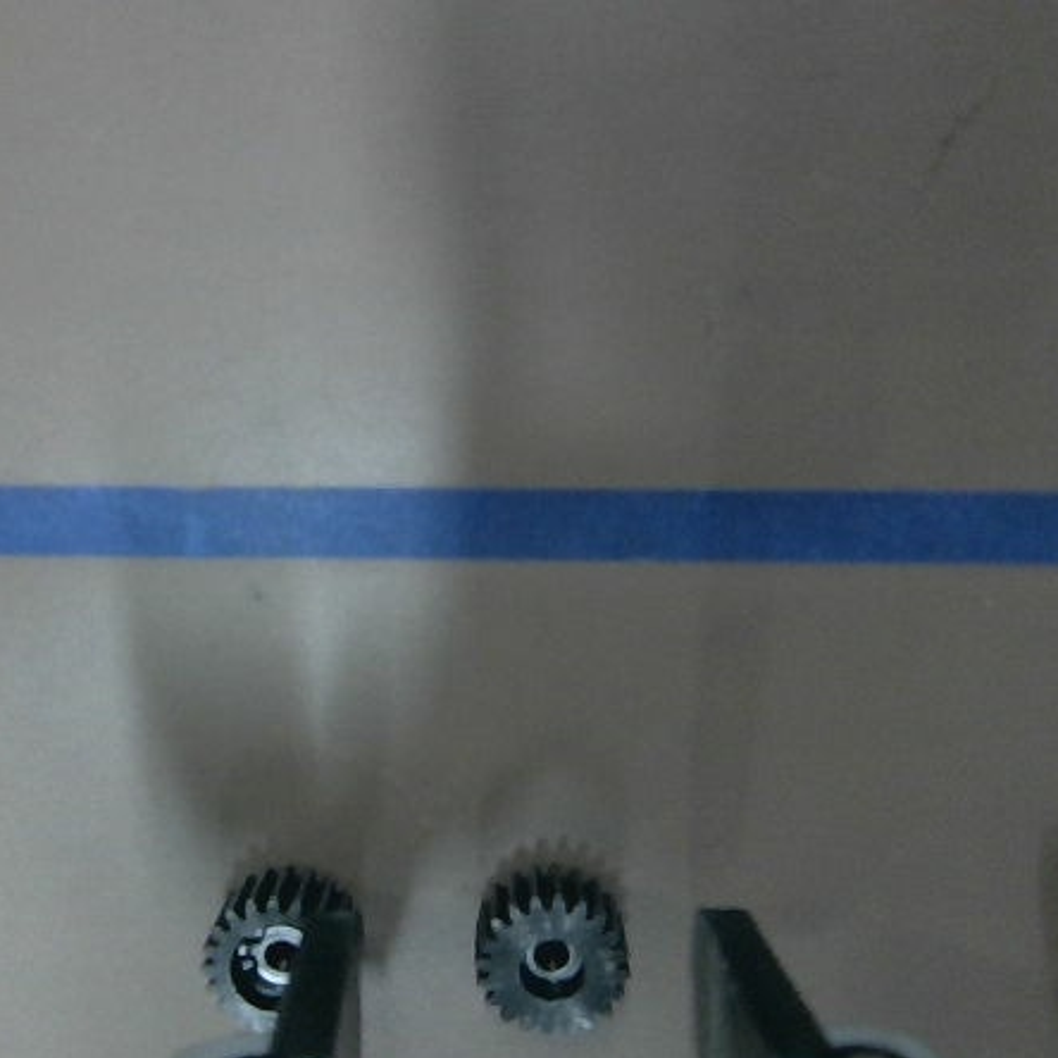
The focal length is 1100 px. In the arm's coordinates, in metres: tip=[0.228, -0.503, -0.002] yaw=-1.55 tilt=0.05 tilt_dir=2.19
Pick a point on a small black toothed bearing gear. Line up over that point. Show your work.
Small black toothed bearing gear: at (554, 954)
Spot straight below the gripper: (525, 972)
Offset right in the picture ~ 0.004 m
Offset up in the picture ~ 0.003 m
Picture right, in the arm's axes = (cos(yaw), sin(yaw)) = (cos(-1.55), sin(-1.55)) = (0.021, -1.000)
Picture up, in the arm's axes = (-sin(yaw), cos(yaw)) = (1.000, 0.021)
Move = offset right * picture right + offset up * picture up = 0.004 * (0.021, -1.000) + 0.003 * (1.000, 0.021) = (0.003, -0.004) m
Goal = tip + move = (0.228, -0.503) + (0.003, -0.004) = (0.231, -0.507) m
Distance to move = sqrt(0.003**2 + (-0.004)**2) = 0.005 m
Lined up to begin with (within 0.02 m)? 0.005 < 0.02, so yes
